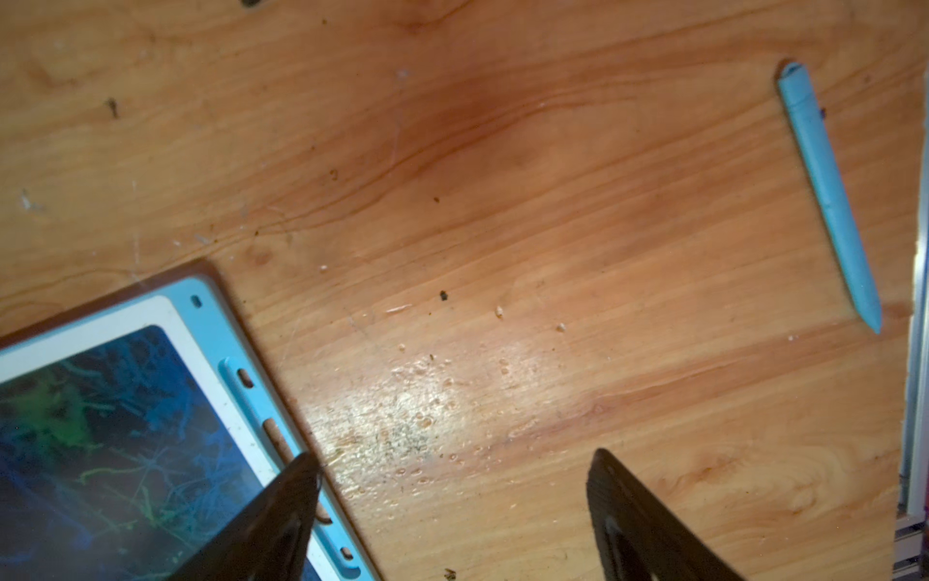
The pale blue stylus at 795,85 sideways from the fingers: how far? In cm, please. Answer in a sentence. To be in line with the pale blue stylus at 795,85, the fingertips should slide 12.3 centimetres to the right.
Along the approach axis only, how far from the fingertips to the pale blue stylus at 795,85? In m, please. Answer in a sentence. The axial distance from the jaws to the pale blue stylus at 795,85 is 0.075 metres.
